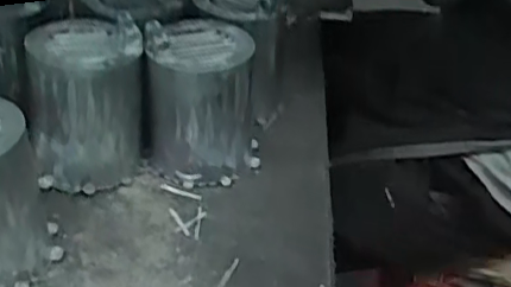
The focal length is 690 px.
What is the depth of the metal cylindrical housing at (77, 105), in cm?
55.5
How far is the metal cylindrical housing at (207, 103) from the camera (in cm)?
57.4
